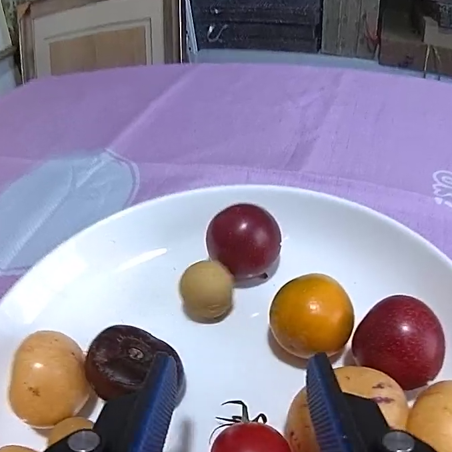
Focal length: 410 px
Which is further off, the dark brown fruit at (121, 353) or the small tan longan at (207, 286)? The small tan longan.
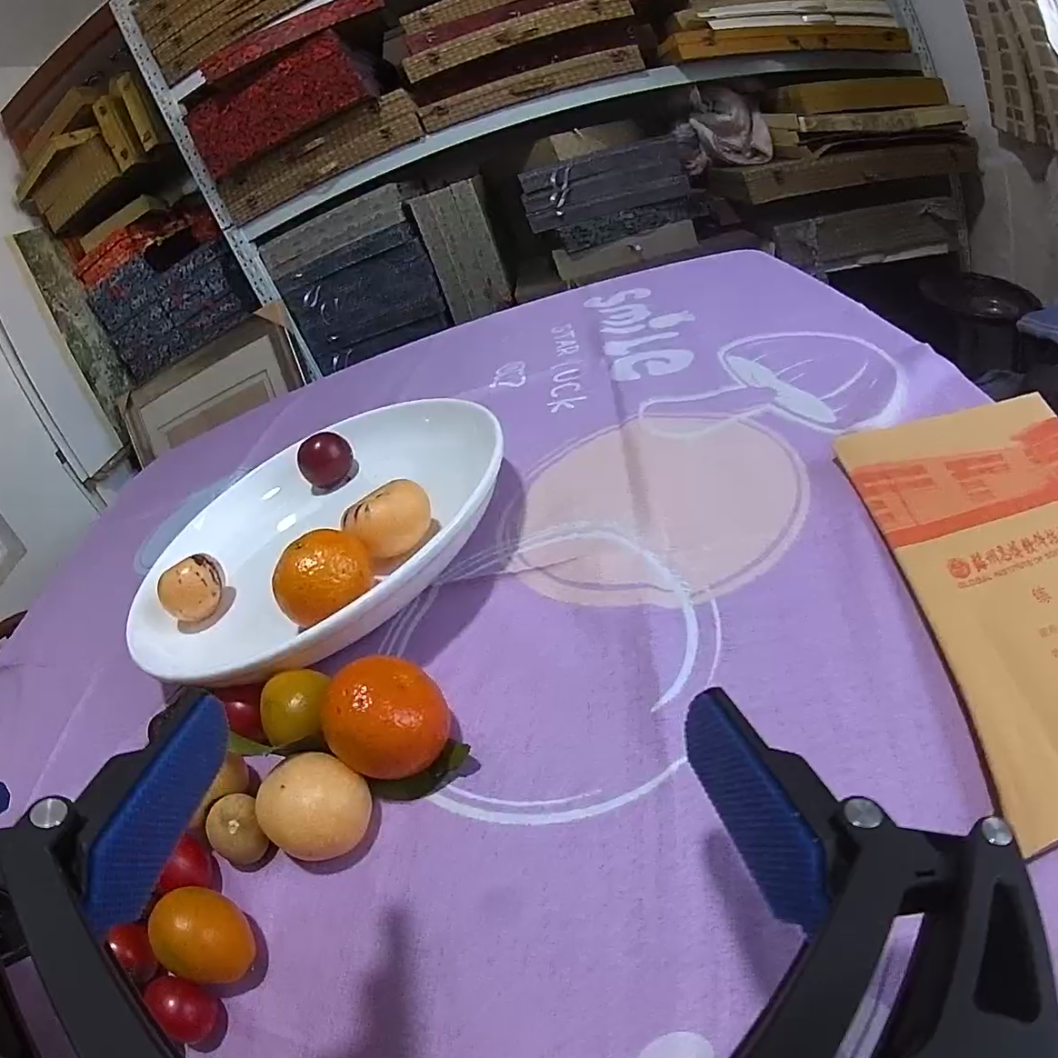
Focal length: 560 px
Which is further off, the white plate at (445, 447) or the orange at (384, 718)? The white plate.
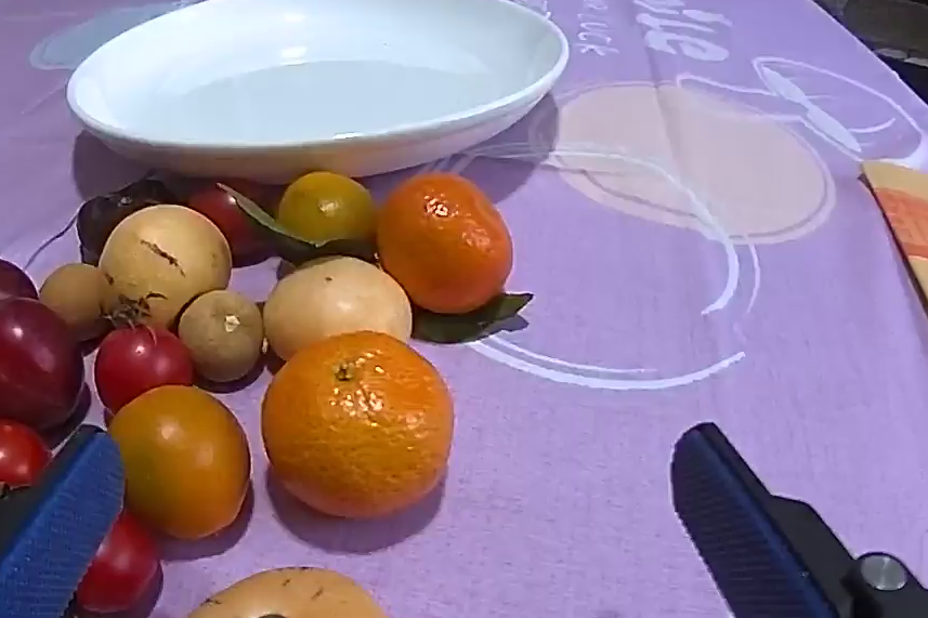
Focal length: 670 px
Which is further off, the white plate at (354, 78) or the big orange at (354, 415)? The white plate.
